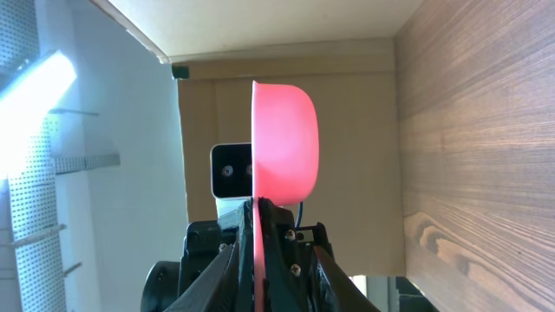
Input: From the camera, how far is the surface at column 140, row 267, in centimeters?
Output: 241
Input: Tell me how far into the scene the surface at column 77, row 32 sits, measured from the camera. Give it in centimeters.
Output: 232
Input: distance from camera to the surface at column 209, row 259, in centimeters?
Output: 18
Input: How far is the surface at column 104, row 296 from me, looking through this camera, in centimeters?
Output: 245
